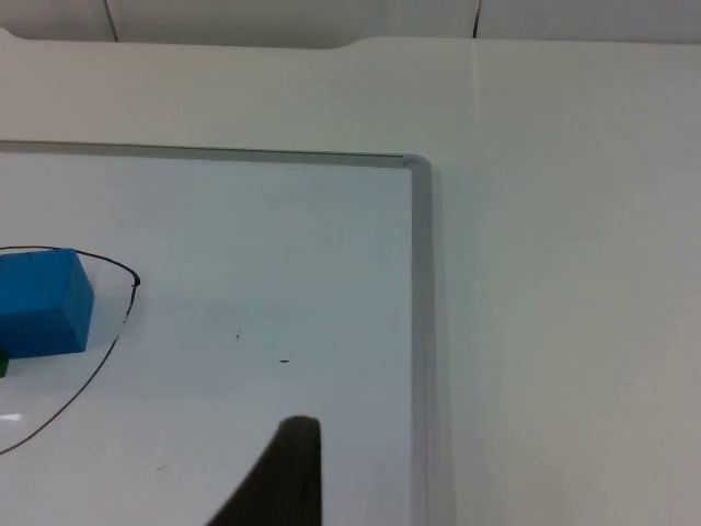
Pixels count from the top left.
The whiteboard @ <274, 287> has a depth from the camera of 19 in.
